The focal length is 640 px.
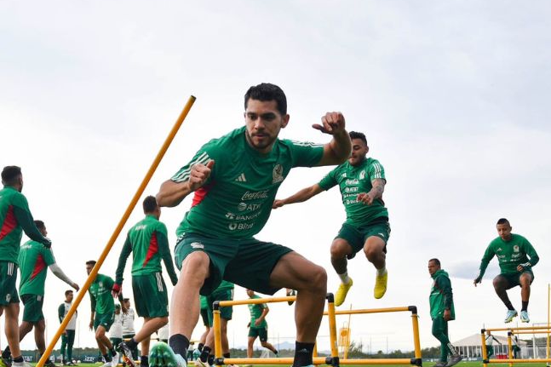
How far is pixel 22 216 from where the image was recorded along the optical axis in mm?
8222

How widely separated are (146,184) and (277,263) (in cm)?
116

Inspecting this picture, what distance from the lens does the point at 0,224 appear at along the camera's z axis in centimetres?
828

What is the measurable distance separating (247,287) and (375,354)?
3382cm

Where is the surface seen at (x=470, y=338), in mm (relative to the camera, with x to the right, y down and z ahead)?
(16877, 13411, 55870)

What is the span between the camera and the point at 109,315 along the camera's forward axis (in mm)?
15309

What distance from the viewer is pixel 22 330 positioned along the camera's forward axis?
12.0 metres

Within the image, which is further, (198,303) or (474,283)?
(474,283)

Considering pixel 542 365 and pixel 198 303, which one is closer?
pixel 198 303

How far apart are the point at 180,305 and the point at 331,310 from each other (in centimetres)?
327

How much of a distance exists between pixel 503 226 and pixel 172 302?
10864mm

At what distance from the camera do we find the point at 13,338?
317 inches

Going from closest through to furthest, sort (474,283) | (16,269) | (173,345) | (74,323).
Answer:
(173,345), (16,269), (474,283), (74,323)

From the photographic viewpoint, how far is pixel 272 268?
4.94 metres

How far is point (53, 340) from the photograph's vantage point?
16.1 ft

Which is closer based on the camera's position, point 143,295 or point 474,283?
point 143,295

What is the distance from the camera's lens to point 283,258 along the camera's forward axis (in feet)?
16.4

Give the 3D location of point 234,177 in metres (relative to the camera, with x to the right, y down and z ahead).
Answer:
(-0.29, -0.04, 4.63)

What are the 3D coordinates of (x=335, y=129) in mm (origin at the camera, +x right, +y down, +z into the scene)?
(445, -401, 4734)

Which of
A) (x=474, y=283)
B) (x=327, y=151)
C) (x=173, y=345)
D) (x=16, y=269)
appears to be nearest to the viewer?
(x=173, y=345)

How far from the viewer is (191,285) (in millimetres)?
4308

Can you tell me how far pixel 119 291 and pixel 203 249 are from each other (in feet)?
19.5

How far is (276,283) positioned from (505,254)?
33.0 ft
